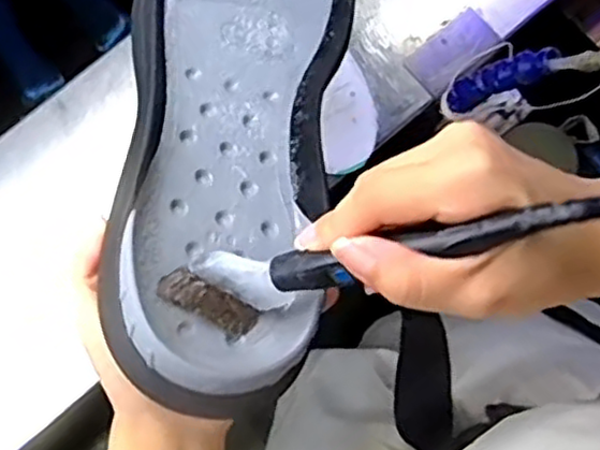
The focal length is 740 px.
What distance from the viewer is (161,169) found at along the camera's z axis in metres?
0.334

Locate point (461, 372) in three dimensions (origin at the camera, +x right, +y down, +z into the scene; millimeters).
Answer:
(93, 85, 457)

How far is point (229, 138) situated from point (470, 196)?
139mm

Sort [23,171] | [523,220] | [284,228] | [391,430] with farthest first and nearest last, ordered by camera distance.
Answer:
[23,171] → [391,430] → [284,228] → [523,220]

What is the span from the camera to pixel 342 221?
0.274 meters

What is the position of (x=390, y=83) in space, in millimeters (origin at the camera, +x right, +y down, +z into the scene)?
(83, -133, 694)

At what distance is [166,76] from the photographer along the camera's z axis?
1.162 feet

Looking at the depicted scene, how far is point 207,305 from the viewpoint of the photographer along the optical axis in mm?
318

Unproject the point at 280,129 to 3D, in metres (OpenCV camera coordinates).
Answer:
(-0.010, -0.048, 0.371)

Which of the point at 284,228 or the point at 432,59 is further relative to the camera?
the point at 432,59

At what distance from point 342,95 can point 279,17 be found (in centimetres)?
28.5

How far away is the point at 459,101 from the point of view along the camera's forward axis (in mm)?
672

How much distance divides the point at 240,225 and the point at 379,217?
0.095 m

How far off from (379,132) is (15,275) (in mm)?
363

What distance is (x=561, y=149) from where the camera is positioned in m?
0.723

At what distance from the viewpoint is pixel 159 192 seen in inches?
13.02

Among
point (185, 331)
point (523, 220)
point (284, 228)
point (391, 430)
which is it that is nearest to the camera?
point (523, 220)

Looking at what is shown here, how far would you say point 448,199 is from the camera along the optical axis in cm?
25.9

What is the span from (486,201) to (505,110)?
1.702 ft

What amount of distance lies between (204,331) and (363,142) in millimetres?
373

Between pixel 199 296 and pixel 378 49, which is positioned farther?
pixel 378 49

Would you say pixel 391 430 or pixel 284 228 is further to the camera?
pixel 391 430

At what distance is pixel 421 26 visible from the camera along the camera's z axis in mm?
703
